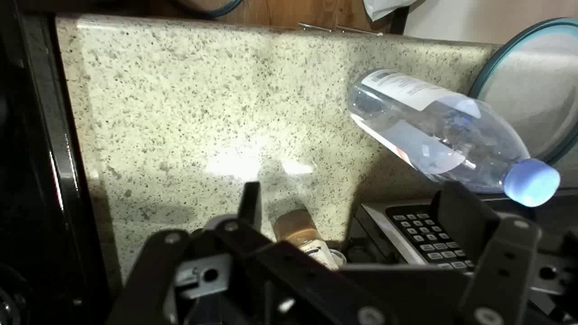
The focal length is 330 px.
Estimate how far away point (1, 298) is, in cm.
37.9
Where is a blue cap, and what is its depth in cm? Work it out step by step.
Position in the image: (533, 178)
Endpoints: (509, 170), (553, 195)
Apparent span = sqrt((553 - 509)^2 + (195 - 170)^2) = 51 px
True span: about 3.4 cm
Distance from the camera = focal length * true span / apparent span = 330 * 3.4 / 51 = 22.0 cm
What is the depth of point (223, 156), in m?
0.421
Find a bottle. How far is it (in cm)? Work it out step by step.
Position in the image: (440, 129)
Endpoints: (439, 182), (468, 97)
Apparent span = sqrt((468 - 439)^2 + (182 - 97)^2) = 90 px
True span: about 7.7 cm
Distance from the camera = focal length * true span / apparent span = 330 * 7.7 / 90 = 28.2 cm
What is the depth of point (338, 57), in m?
0.408
